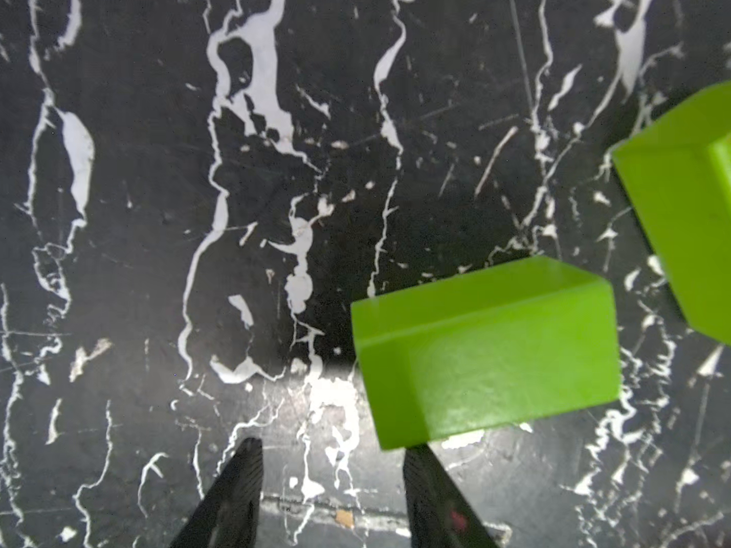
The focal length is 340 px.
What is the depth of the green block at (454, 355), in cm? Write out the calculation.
Real size ≈ 5.7 cm
Edges: (363, 376), (615, 319)
Size in pixels = √((615 − 363)² + (376 − 319)²) = 258 px
Distance from the camera = focal length × real size / size in pixels = 340 × 5.7 / 258 = 7.5 cm
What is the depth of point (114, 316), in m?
0.109
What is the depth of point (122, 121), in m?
0.097
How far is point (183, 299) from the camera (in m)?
0.108
